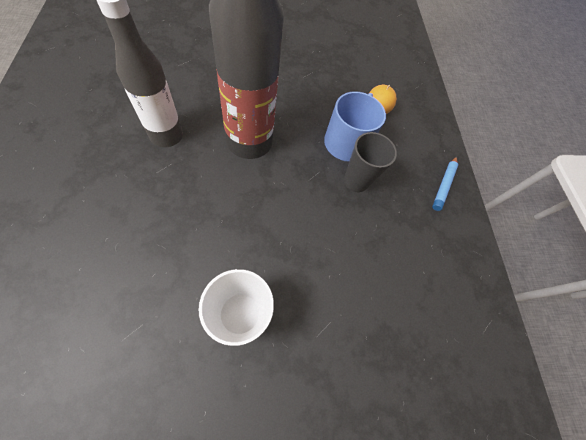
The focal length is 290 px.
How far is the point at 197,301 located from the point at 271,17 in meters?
0.377

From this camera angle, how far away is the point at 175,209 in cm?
47.1

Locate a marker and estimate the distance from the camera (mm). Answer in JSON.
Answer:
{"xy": [445, 185], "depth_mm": 542}

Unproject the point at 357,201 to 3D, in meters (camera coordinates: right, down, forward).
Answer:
(0.117, -0.034, 0.522)

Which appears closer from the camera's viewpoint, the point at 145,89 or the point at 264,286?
the point at 264,286

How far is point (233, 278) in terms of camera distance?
366 mm

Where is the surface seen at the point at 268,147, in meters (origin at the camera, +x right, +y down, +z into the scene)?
(-0.046, -0.134, 0.531)

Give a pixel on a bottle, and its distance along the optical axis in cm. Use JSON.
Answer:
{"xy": [142, 76], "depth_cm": 38.9}

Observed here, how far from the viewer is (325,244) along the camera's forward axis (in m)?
0.479

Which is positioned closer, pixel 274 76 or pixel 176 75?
pixel 274 76

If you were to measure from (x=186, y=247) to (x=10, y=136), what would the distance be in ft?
1.210

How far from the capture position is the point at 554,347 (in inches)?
45.20

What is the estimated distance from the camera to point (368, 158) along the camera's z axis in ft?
1.681

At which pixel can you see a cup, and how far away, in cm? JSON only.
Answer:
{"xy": [373, 154], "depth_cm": 50.1}

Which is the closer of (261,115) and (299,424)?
(299,424)

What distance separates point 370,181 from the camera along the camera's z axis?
0.488 meters

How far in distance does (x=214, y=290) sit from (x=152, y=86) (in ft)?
0.983

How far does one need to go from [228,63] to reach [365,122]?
30.3cm

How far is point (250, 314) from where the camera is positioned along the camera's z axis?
41.5 centimetres

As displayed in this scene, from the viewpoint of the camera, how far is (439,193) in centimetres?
53.6
